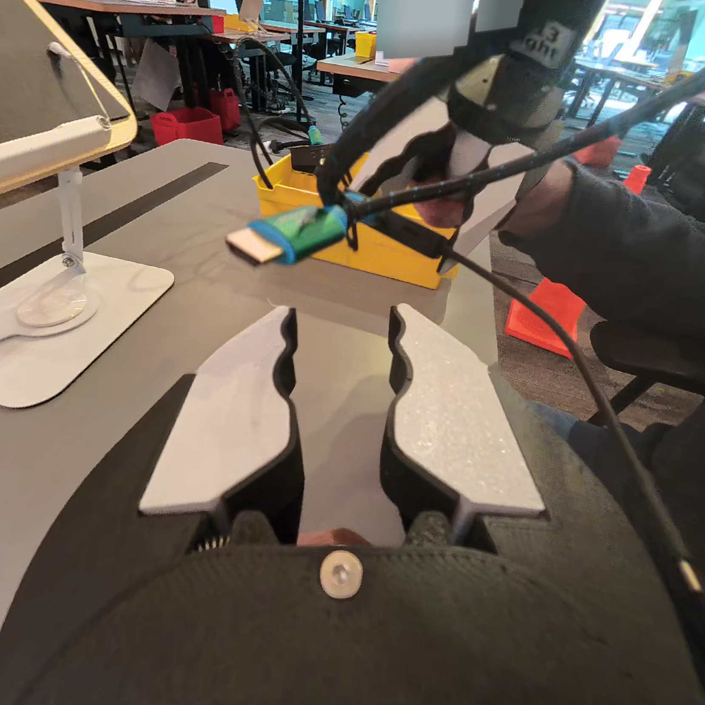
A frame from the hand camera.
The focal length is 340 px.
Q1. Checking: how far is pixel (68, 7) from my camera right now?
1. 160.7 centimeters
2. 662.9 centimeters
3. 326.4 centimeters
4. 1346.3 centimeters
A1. 1

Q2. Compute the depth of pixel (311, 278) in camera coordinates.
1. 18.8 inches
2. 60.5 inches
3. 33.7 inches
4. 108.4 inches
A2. 1

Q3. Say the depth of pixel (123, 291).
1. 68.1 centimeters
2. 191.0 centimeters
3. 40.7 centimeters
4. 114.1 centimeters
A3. 3

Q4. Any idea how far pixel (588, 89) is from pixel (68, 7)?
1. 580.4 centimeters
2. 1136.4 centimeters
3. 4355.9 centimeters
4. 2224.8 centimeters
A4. 1

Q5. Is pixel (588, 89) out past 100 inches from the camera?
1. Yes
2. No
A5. 1

